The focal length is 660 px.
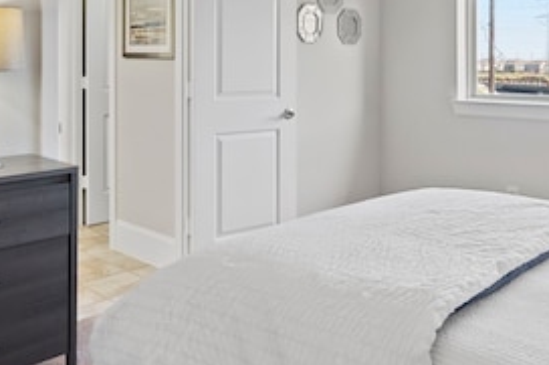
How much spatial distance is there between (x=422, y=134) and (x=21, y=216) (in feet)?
9.61

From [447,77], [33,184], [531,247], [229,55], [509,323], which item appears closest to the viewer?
[509,323]

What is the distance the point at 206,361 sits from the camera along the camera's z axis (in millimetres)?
1745

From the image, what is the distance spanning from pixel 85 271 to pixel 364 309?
9.62ft

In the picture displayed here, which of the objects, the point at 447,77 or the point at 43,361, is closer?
the point at 43,361

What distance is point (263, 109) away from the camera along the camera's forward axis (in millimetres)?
3959

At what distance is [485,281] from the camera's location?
1.65 meters

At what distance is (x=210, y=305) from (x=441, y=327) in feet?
2.05

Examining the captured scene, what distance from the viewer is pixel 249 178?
13.0 ft

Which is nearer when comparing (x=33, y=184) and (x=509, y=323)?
(x=509, y=323)

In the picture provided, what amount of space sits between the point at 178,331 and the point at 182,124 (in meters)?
2.02

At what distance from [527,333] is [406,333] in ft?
0.85

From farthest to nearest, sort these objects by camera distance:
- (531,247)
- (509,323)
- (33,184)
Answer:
(33,184) → (531,247) → (509,323)

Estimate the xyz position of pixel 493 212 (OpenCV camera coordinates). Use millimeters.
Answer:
(769, 102, 2299)

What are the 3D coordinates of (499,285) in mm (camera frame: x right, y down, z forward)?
(578, 259, 1703)

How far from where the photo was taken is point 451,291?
157 centimetres

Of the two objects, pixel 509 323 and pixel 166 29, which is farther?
pixel 166 29

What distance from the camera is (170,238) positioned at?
4.08 m

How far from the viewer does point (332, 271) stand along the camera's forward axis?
1.75 m

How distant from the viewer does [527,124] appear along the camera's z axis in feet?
13.4

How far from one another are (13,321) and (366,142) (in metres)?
2.89

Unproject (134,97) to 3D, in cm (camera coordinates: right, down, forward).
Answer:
(-92, -57, 434)

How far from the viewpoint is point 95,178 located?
523 centimetres
